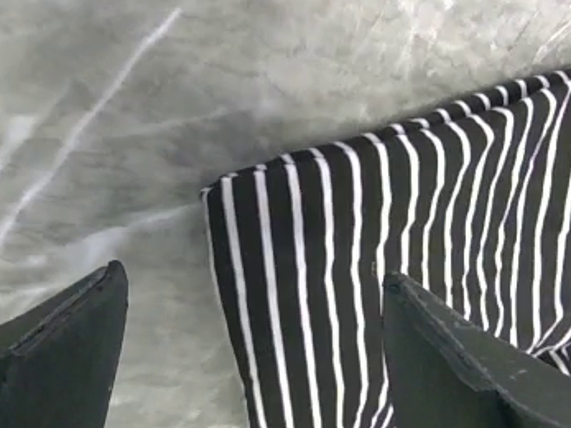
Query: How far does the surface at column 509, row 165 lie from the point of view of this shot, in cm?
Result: Estimated at 23.5 centimeters.
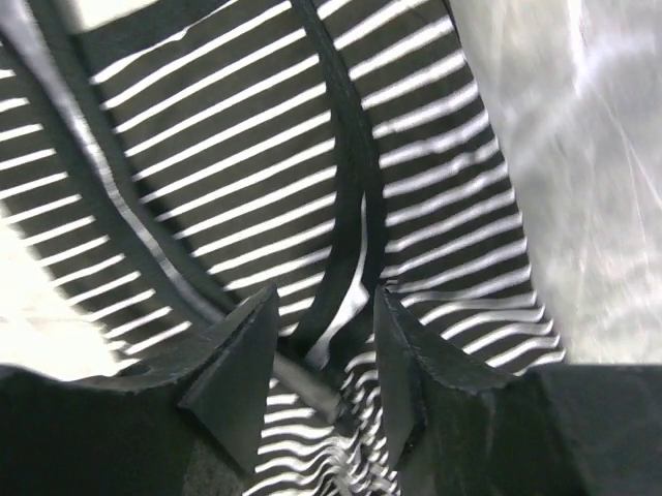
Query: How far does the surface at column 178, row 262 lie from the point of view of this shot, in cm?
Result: Estimated at 17.6 centimeters.
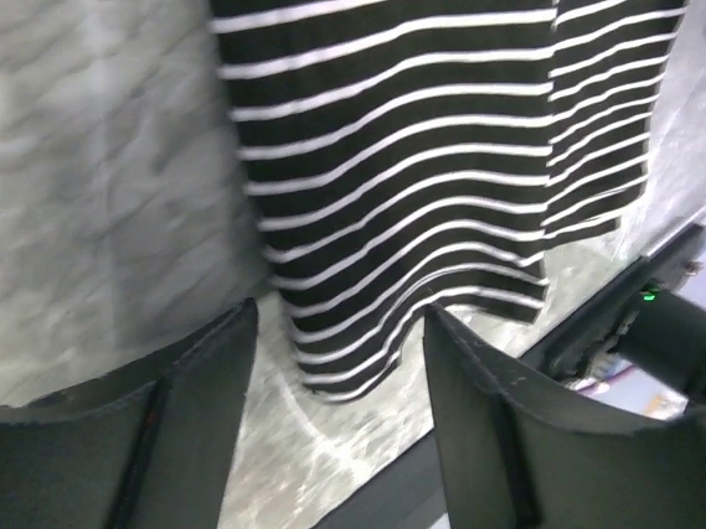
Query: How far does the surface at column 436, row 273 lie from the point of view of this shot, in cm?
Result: Estimated at 18.1 centimeters.
